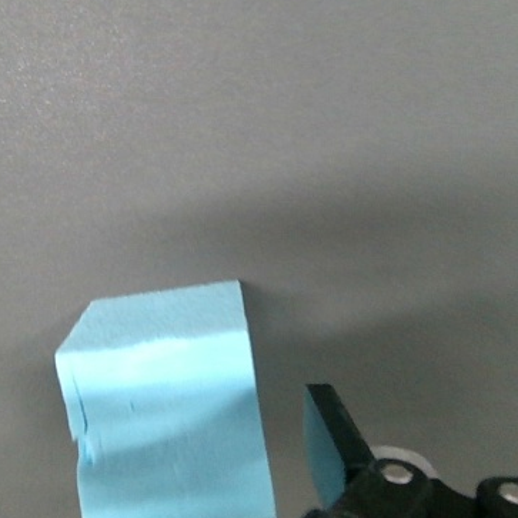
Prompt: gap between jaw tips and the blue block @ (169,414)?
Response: Looks like 1.3 centimetres.

